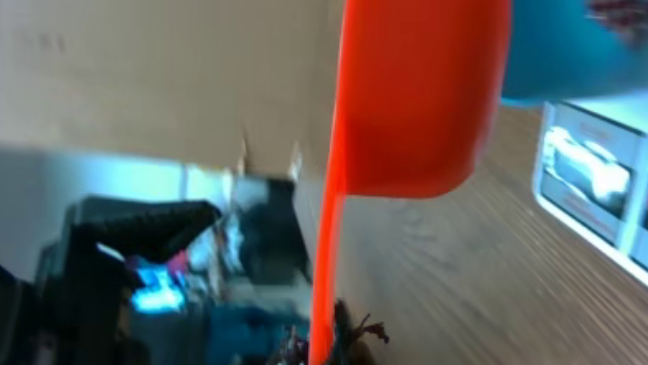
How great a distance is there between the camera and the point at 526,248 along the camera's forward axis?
0.334 m

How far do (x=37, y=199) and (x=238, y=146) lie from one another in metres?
2.677

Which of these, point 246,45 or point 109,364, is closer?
point 109,364

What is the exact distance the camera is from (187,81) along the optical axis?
95.3 cm

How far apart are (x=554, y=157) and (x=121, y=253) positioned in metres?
0.256

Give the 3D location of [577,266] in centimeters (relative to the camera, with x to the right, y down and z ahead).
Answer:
(13.9, 4.6, 28.9)

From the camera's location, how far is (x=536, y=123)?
1.099 feet

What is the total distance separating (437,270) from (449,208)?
0.053m

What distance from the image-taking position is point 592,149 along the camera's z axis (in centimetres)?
25.7

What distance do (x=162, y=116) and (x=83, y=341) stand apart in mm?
731

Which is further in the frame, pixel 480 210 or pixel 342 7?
pixel 342 7

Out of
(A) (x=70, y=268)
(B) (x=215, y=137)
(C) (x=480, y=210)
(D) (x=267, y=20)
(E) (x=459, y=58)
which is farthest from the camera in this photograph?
(B) (x=215, y=137)

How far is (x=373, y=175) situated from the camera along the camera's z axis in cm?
10.4

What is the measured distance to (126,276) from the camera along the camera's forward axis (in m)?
0.327

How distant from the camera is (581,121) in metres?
0.265

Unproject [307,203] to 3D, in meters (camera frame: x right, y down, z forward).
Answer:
(-0.029, 0.038, 0.967)

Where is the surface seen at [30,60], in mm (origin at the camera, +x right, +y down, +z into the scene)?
(-477, -199, 875)

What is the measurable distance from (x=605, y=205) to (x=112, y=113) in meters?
0.869

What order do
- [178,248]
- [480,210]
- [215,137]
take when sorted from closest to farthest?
[178,248] → [480,210] → [215,137]

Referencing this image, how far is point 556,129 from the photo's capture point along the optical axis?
0.286 metres

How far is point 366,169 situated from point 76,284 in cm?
24.1

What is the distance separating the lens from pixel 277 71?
0.987 m

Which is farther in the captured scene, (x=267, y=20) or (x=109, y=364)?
(x=267, y=20)
